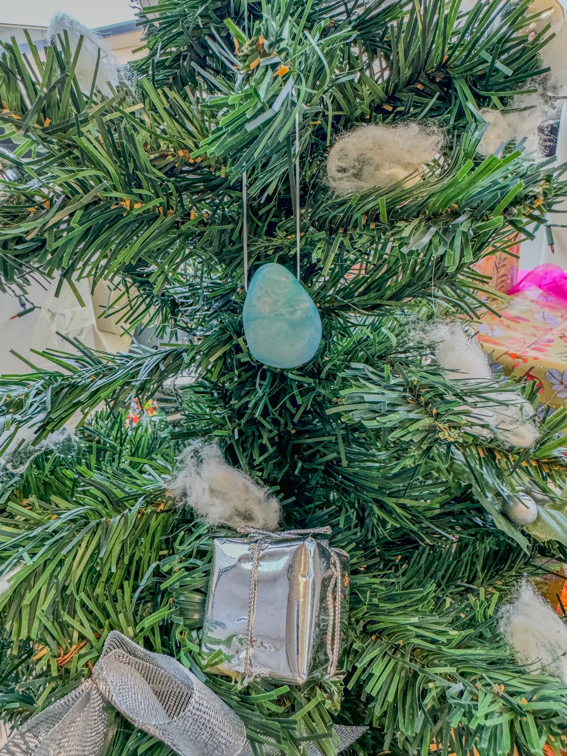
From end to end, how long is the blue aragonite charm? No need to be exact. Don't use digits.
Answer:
four centimetres
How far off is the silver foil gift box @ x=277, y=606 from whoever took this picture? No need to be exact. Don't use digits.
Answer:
twenty-six centimetres
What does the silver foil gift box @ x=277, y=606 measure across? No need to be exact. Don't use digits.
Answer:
five centimetres
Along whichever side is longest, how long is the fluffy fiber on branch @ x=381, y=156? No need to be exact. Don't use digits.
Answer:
four centimetres
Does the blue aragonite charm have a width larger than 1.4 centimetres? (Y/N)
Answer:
Y
